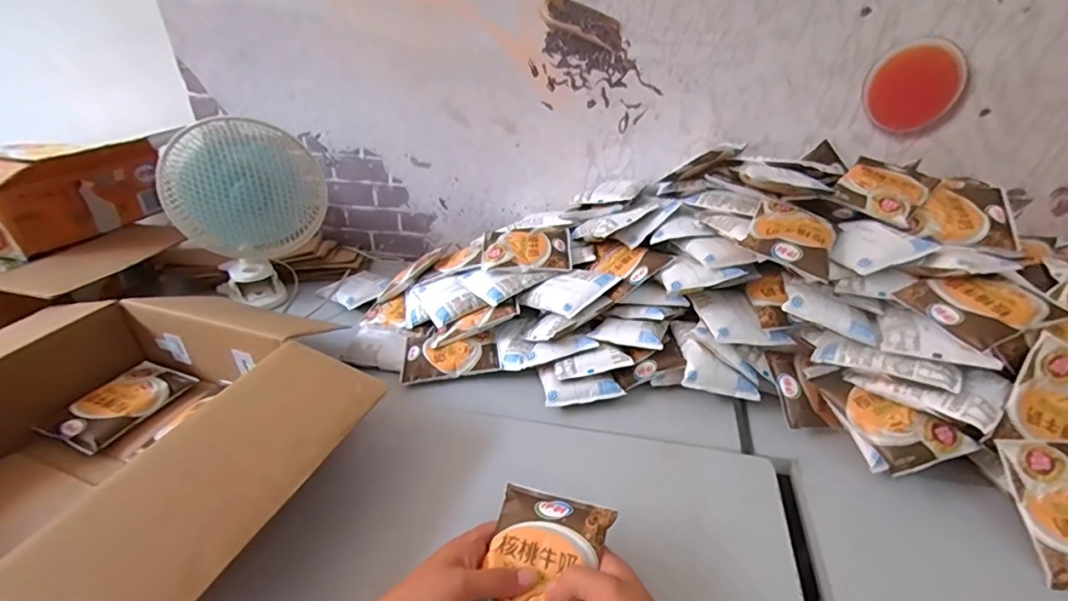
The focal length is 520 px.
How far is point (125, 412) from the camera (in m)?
0.620
